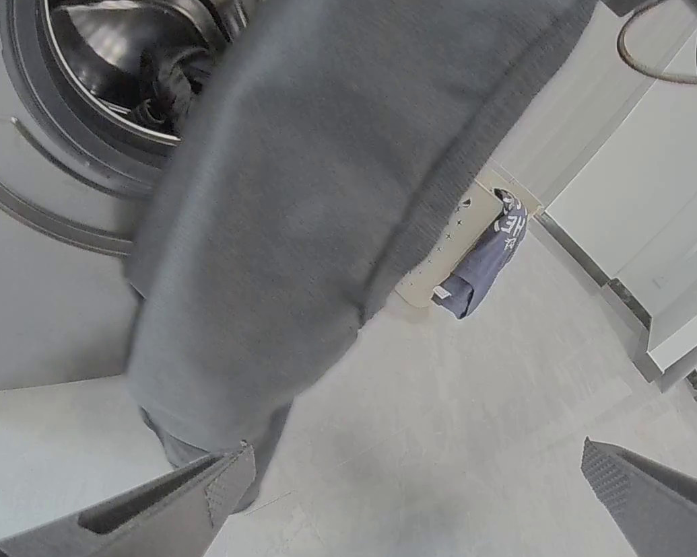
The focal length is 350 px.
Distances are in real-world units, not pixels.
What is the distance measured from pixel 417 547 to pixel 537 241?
6.387 feet

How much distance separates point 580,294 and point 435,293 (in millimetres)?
1478

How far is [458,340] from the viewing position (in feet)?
2.83

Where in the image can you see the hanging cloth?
(372, 108)

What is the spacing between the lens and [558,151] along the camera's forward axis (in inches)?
67.86

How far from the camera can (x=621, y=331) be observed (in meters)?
1.60

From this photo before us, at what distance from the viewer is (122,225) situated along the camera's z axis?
0.29 metres

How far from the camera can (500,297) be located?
3.804 ft

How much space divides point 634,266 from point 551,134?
1.17m

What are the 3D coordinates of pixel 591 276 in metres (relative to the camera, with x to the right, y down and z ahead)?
(1.722, -0.008, 2.109)

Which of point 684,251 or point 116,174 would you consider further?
point 684,251

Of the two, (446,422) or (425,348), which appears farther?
(425,348)

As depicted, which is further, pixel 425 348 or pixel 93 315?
pixel 425 348

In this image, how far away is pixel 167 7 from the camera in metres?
0.37

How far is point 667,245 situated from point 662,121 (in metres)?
0.84

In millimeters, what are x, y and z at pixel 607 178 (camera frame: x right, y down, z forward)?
(1739, -695, 1912)

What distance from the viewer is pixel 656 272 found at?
69.96 inches

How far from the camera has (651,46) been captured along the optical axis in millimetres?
1224
